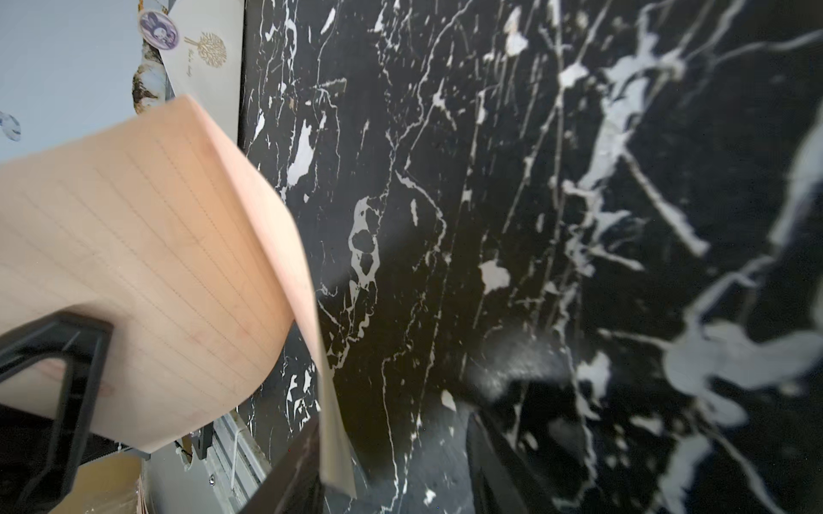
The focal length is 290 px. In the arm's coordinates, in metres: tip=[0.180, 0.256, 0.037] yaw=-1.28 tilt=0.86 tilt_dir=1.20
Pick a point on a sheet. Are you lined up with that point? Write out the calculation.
Sheet: at (333, 444)
Spot straight below the gripper: (448, 396)
Offset right in the picture: about -0.017 m
Offset up in the picture: about -0.007 m
Picture right, in the arm's axes = (cos(yaw), sin(yaw)) = (cos(-1.28), sin(-1.28)) = (0.287, -0.958)
Picture up, in the arm's axes = (-sin(yaw), cos(yaw)) = (0.958, 0.287)
Move = offset right * picture right + offset up * picture up = -0.017 * (0.287, -0.958) + (-0.007) * (0.958, 0.287) = (-0.012, 0.014) m
Goal = tip + move = (0.180, 0.256) + (-0.012, 0.014) = (0.168, 0.270) m
Length of the move = sqrt((-0.012)^2 + 0.014^2) = 0.018 m
Lined up (within 0.02 m)? 0.018 < 0.02, so yes
